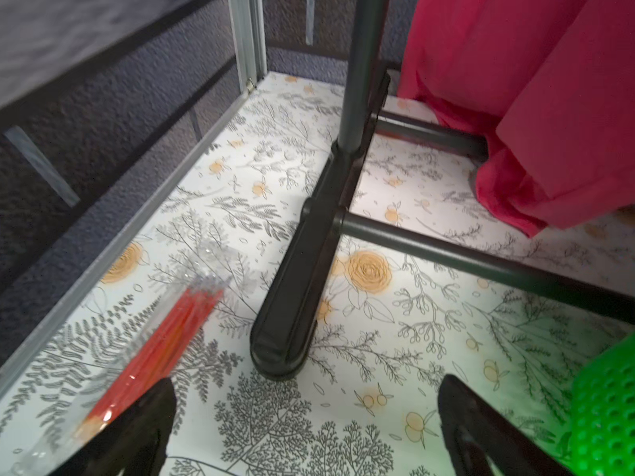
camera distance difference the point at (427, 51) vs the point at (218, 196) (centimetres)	5.0
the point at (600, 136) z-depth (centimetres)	18.2
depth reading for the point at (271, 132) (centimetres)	33.2
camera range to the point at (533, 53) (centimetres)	23.7
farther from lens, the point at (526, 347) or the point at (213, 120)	point at (213, 120)
